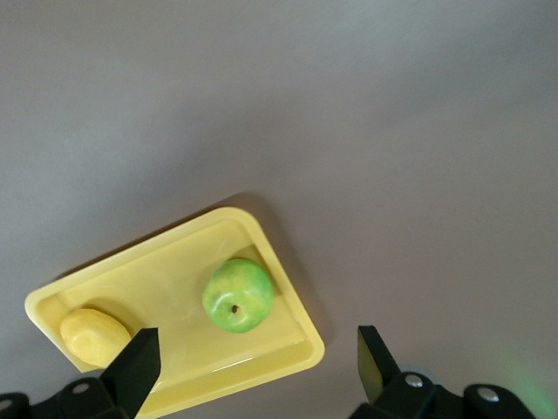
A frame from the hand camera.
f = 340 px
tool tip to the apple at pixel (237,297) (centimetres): 21.2
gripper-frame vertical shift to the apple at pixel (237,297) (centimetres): down: 5.8
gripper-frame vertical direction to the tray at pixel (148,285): down
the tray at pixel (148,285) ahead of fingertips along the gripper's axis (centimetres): 27.7
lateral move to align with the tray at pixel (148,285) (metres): left: 0.162
